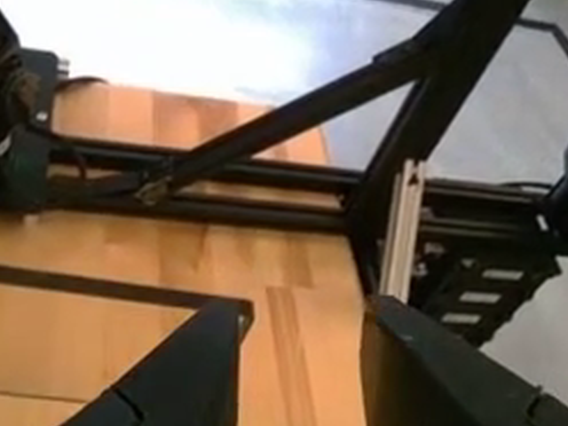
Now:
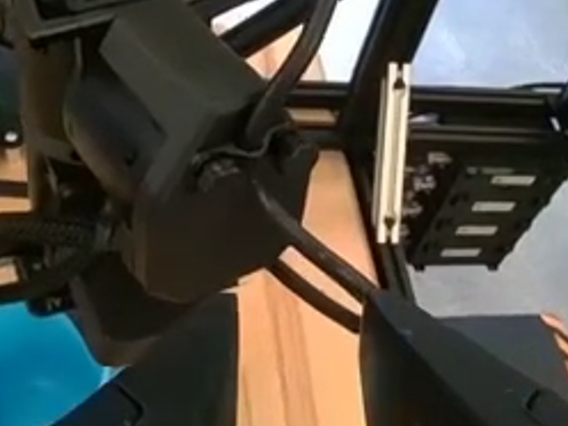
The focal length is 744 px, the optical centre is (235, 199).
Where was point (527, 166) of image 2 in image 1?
[516, 261]
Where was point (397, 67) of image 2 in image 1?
[413, 163]
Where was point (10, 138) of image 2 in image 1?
[31, 207]
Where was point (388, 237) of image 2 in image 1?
hidden
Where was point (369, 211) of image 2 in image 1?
[375, 299]
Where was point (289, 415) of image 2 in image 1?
out of view
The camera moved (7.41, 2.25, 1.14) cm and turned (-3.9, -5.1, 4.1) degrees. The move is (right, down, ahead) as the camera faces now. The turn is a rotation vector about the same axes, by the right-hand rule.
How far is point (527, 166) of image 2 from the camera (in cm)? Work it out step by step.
Same point in image 1: (516, 261)
Lens distortion: small
Corrected for the turn = (516, 261) rotated by (3.9, 5.1, -4.1) degrees = (596, 188)
Shift in x = 596 - 527 = 69 px
Pixels from centre = 596 - 235 = 361 px
Depth = (focal length × move right - pixels from centre × move ahead) / shift = (744 × 7.41 - 361 × 1.14) / 69 = (5513.04 - 411.54) / 69 = 5101.5 / 69 = 73.9 cm
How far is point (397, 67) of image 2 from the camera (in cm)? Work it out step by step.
Same point in image 1: (413, 163)
Lens distortion: small
Corrected for the turn = (413, 163) rotated by (3.9, 5.1, -4.1) degrees = (481, 95)
Shift in x = 481 - 397 = 84 px
Pixels from centre = 481 - 235 = 246 px
Depth = (focal length × move right - pixels from centre × move ahead) / shift = (744 × 7.41 - 246 × 1.14) / 84 = (5513.04 - 280.44) / 84 = 5232.6 / 84 = 62.3 cm
